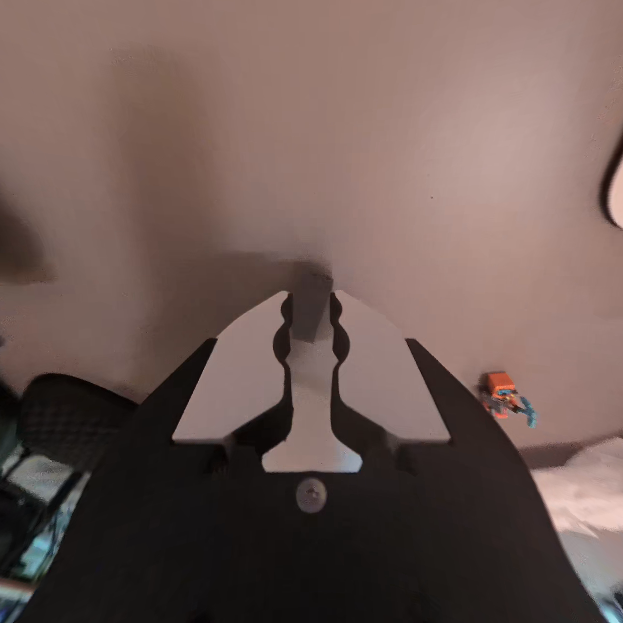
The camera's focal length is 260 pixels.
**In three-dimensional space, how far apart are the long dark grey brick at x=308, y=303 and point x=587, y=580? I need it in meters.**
roughly 0.818m

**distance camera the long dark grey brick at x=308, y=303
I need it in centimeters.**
Close to 16.8cm.

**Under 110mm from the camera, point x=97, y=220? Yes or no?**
No

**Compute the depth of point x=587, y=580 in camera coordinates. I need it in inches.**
It's about 19.8in away.

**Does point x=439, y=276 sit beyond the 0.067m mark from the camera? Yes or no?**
Yes

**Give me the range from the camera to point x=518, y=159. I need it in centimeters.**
The depth is 11.6cm.

